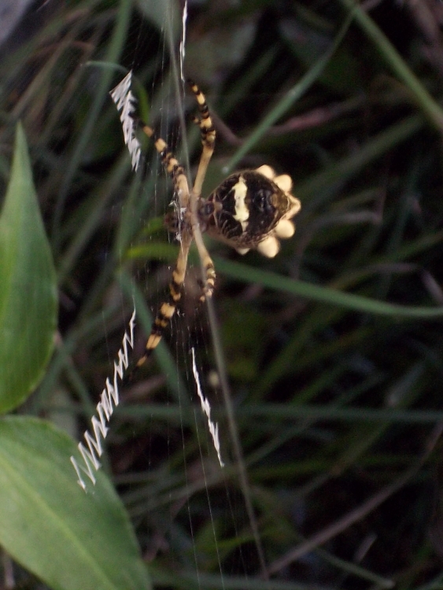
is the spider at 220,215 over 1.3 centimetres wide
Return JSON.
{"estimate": true}
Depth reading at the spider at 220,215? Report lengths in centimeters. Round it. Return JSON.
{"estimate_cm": 13}
